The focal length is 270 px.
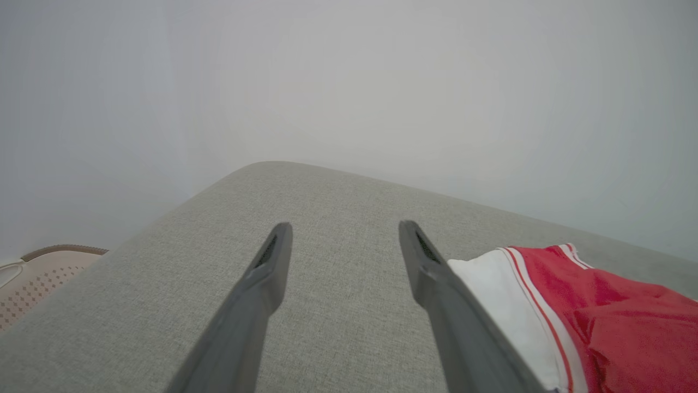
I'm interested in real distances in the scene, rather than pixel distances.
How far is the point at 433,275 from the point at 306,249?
23.1 centimetres

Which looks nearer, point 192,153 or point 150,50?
point 150,50

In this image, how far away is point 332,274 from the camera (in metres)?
0.26

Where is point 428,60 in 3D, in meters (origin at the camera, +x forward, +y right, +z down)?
(0.489, 0.149, -0.237)

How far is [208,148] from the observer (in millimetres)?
685

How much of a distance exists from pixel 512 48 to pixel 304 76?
38.8 centimetres

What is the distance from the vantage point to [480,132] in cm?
53.7

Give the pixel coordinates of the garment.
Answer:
(600, 317)

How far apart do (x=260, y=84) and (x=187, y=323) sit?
49.3cm

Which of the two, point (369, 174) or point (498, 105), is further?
point (369, 174)

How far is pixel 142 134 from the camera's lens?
23.79 inches

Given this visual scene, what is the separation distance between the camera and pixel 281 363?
19.8 centimetres

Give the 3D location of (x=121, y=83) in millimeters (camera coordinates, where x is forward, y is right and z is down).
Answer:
(524, -459, -214)

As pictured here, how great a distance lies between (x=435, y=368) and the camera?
199 mm

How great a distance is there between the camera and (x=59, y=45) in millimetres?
411

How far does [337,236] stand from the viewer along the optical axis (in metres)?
0.31

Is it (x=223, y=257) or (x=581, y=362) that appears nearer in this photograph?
(x=581, y=362)

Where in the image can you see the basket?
[43,268]

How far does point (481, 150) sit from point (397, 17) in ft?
1.00
